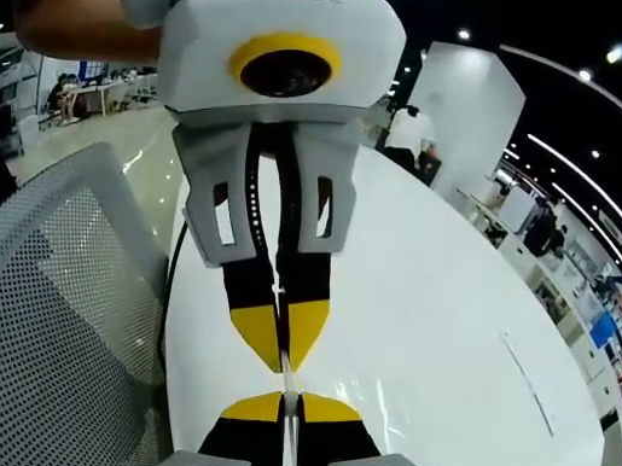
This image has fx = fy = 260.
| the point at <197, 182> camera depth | 11.1 cm |
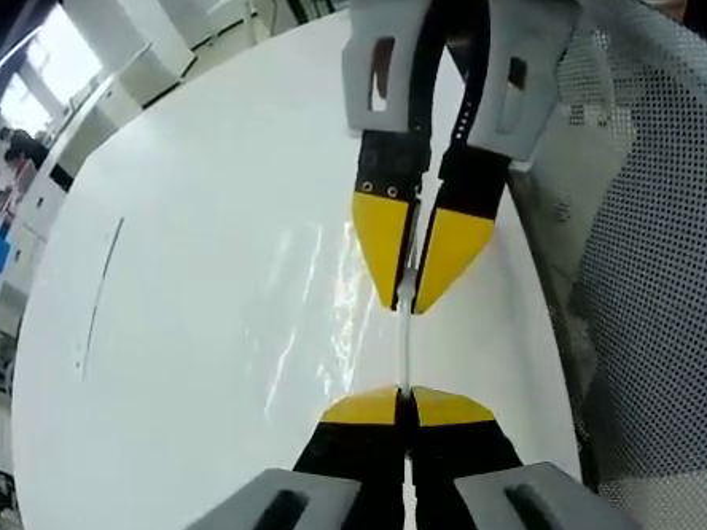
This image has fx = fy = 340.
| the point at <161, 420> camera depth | 28.3 cm |
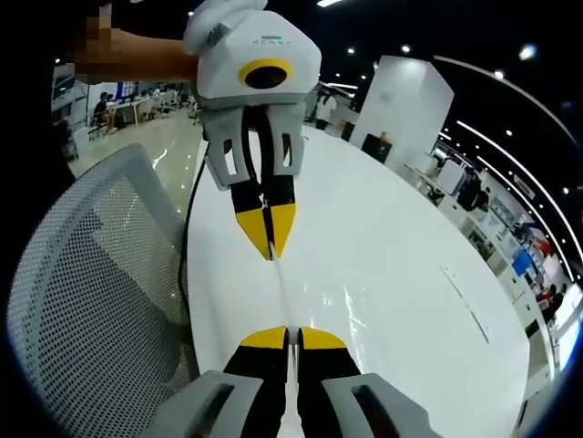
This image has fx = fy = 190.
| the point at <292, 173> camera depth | 16.1 cm |
